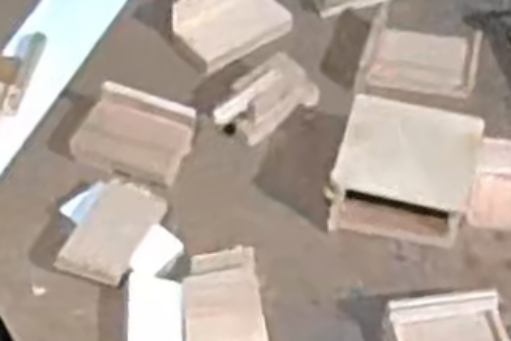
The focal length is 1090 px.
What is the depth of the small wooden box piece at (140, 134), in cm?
92.3
